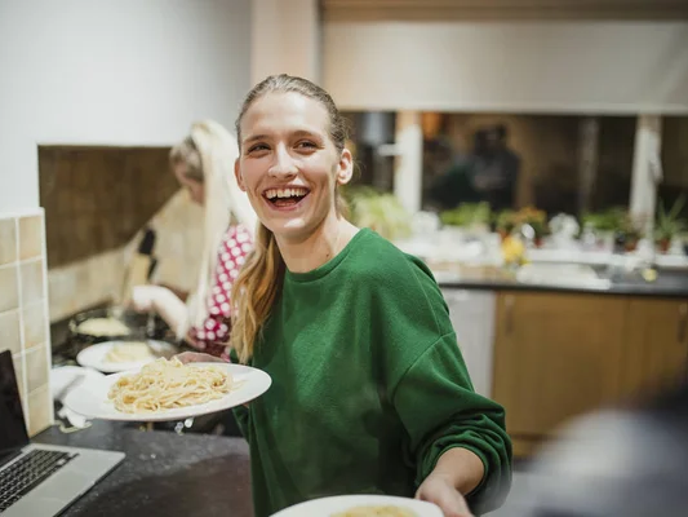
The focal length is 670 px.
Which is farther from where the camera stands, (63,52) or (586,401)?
(586,401)

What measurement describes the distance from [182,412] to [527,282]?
82.3 inches

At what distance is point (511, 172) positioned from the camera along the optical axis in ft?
10.3

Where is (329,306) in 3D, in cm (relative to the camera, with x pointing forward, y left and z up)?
(71, 1, -5)

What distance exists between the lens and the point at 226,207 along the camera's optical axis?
0.90 metres

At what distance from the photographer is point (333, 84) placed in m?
2.60

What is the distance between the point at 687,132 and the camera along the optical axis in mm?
2992

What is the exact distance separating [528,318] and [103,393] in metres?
2.12

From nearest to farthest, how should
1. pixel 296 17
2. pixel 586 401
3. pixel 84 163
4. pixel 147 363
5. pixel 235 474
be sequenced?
1. pixel 147 363
2. pixel 235 474
3. pixel 296 17
4. pixel 84 163
5. pixel 586 401

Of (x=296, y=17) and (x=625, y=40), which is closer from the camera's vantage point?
(x=296, y=17)

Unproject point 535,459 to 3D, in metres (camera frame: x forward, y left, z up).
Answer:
(2.52, -0.72, -0.76)

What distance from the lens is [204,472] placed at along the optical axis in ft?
3.28

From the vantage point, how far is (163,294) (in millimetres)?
1117

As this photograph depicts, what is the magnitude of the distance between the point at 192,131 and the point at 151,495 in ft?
1.83

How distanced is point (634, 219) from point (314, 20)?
73.6 inches

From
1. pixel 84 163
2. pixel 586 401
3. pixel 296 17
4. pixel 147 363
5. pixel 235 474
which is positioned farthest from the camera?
pixel 586 401

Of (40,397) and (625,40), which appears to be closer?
(40,397)

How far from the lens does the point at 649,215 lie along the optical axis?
305 centimetres

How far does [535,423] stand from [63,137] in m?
2.07

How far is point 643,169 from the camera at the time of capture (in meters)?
3.05

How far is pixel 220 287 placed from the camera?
847 mm

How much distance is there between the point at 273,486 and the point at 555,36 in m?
2.64

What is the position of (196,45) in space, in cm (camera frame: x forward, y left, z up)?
(97, 21, 31)
